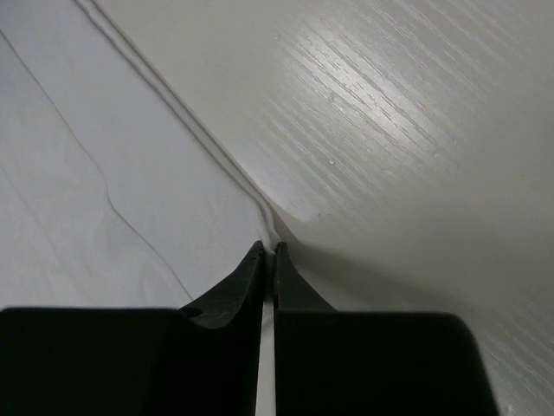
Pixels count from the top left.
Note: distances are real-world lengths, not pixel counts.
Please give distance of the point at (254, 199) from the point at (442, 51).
0.091 m
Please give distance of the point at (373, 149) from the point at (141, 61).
0.131 m
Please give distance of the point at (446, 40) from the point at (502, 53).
0.016 m
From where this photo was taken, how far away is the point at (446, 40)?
0.104 m
